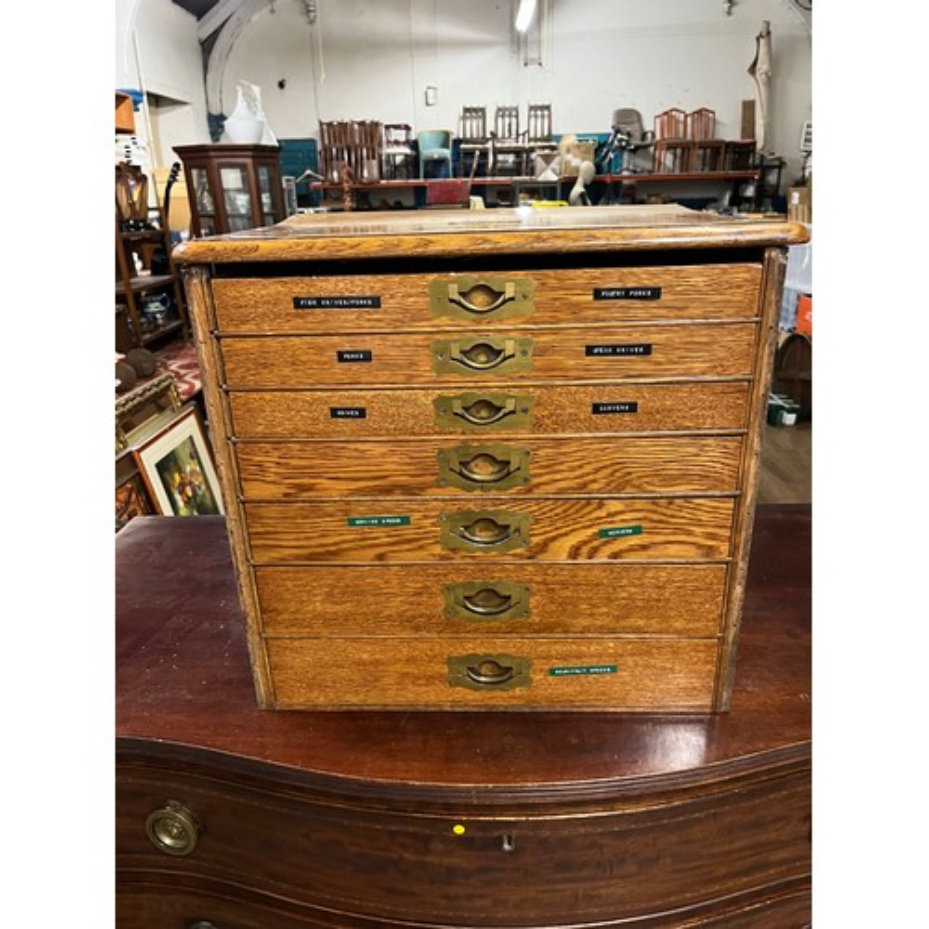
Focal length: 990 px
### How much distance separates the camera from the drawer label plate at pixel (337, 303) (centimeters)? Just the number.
82.4

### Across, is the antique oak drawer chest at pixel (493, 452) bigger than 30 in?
Nope

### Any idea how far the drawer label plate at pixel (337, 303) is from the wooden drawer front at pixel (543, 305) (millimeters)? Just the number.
170

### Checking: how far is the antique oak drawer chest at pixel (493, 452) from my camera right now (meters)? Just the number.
0.864

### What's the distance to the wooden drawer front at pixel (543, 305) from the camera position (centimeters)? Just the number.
81.4

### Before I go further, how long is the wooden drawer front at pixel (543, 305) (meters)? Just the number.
0.445

